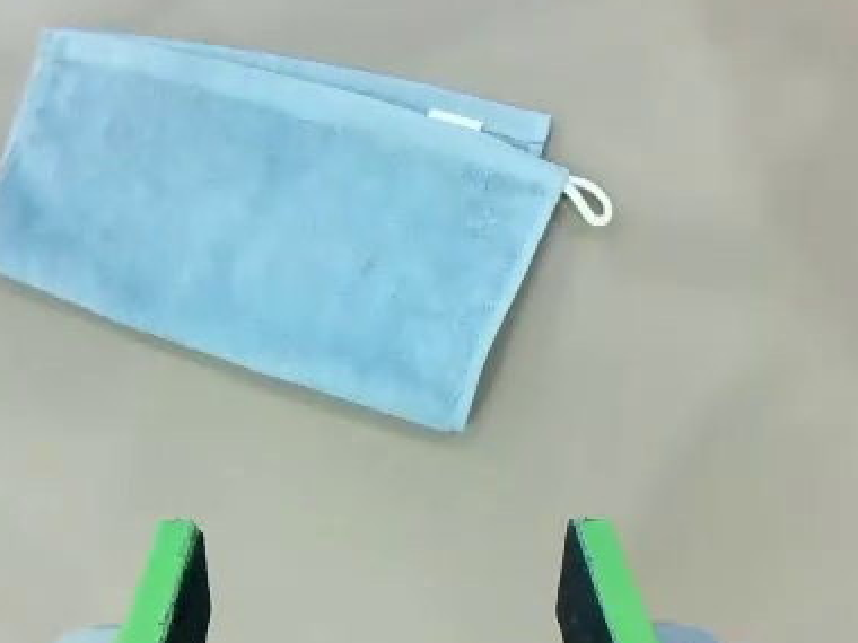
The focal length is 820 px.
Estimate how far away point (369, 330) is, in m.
0.442
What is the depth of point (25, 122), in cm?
51.2
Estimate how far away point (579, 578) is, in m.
0.144
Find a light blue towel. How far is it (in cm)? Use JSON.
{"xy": [274, 215], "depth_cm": 45.9}
